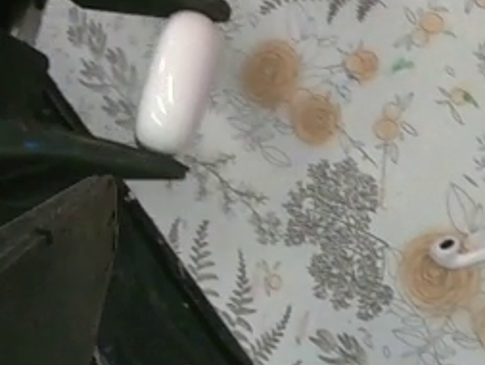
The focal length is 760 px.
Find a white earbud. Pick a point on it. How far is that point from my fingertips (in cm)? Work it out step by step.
Where the fingertips would meet: pixel (308, 190), depth ≈ 14.9 cm
White earbud: pixel (181, 79), depth ≈ 25.6 cm
Ahead = object depth - fingertip depth = 25.6 - 14.9 = 10.7 cm
Right of the fingertips ≈ -4.4 cm
Down from the fingertips ≈ -2.4 cm
Straight-line distance = sqrt(ahead^2 + right^2 + down^2) = sqrt(10.7^2 + (-4.4)^2 + (-2.4)^2) = 11.8 cm
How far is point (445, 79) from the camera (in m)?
0.388
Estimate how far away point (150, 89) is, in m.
0.257
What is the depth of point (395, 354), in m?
0.371
